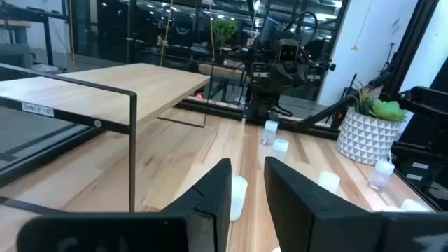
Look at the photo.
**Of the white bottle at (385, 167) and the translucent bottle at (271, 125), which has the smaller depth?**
the white bottle

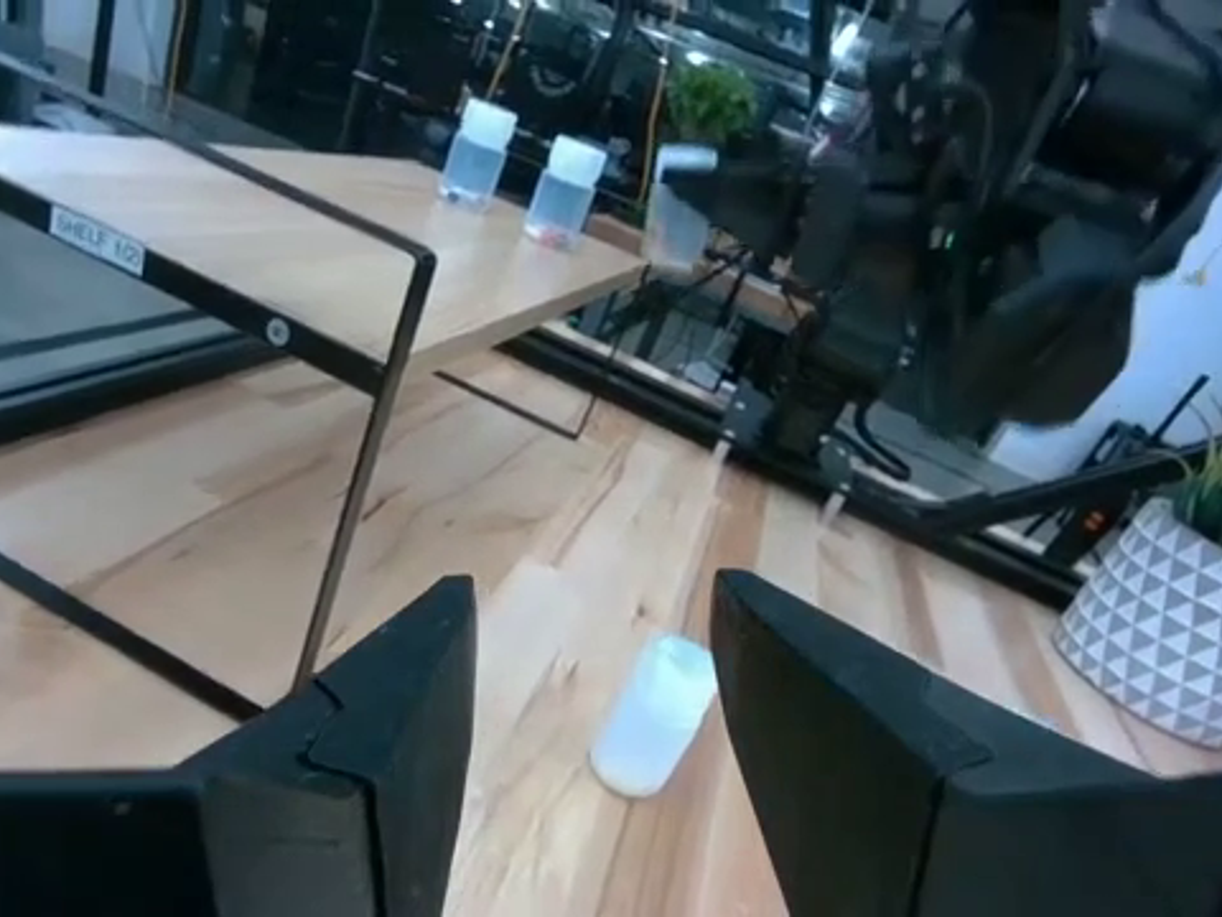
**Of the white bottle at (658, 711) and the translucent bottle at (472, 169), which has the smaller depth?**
the white bottle

